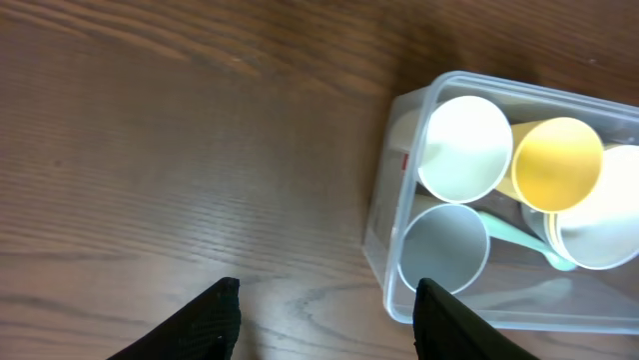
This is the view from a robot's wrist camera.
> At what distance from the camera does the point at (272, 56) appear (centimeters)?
28.4cm
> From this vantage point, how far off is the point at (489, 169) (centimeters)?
24.6cm
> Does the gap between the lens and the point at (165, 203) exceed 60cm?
no
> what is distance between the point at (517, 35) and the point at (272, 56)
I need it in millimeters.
242mm
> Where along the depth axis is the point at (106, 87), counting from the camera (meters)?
0.266m
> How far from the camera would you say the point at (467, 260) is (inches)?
10.5in
